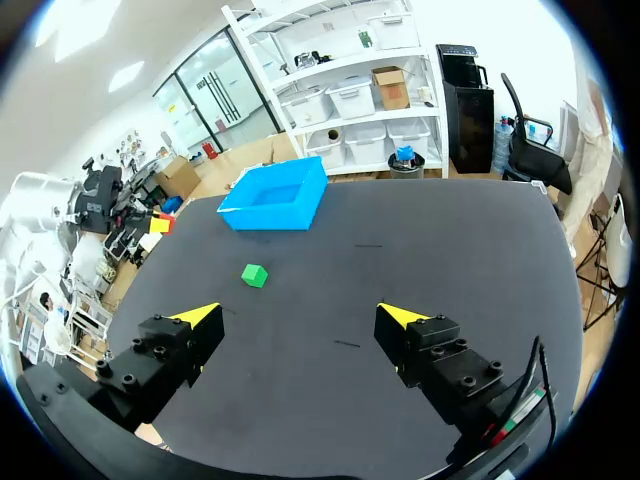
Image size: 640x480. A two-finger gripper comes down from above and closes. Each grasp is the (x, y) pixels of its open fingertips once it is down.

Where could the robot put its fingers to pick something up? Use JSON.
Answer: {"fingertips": [[258, 289], [265, 268]]}

